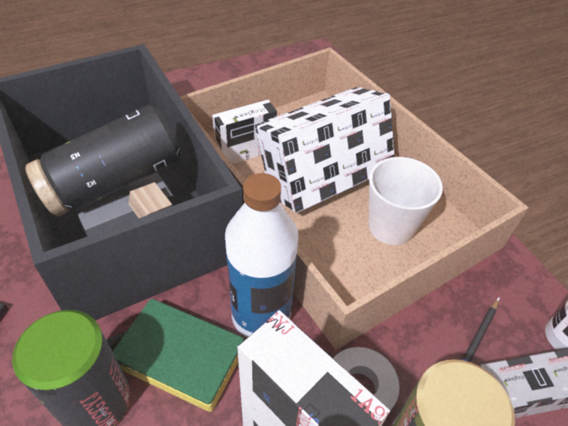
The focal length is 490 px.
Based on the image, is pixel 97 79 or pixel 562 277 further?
pixel 562 277

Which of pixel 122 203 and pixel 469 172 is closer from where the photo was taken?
pixel 122 203

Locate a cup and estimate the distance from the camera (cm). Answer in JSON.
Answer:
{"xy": [403, 191], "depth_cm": 61.8}

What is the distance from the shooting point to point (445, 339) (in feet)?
1.742

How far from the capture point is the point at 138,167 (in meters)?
0.517

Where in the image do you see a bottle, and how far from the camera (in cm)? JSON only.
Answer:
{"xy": [260, 255], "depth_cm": 41.1}

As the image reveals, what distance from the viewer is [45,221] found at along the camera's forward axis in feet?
1.845

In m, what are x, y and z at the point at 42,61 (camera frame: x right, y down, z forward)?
(-1.021, -0.640, 2.089)

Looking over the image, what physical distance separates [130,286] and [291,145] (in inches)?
9.15

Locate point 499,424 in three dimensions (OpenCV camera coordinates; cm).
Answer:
(16.0, 15.7, 36.7)

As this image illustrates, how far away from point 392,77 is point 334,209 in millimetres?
1629

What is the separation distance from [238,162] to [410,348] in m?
0.334

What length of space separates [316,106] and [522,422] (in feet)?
1.354

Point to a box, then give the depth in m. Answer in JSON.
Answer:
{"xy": [241, 130], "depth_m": 0.650}

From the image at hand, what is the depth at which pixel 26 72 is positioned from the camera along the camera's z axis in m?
0.611

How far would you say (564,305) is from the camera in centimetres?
51.1

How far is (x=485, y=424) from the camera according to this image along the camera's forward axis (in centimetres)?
36.6

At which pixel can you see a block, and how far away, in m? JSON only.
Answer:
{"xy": [148, 200], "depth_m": 0.523}

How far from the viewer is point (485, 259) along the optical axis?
0.602m

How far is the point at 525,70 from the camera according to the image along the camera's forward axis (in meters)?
2.189
